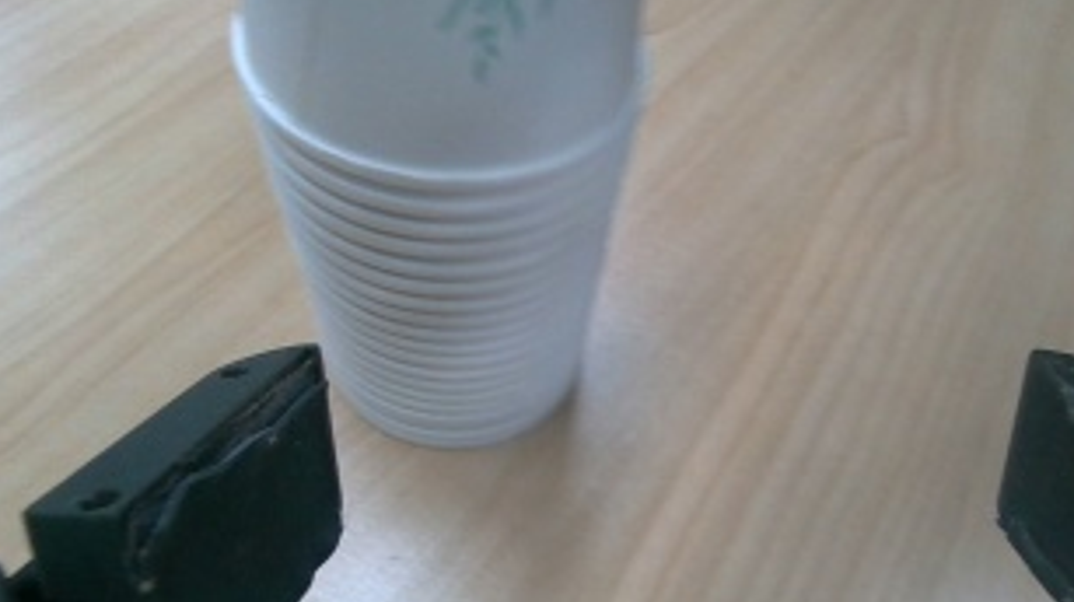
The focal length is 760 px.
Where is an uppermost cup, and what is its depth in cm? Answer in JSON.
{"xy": [446, 68], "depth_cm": 10.8}
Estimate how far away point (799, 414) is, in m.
0.227
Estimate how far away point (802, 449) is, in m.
0.221
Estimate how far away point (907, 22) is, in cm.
34.1
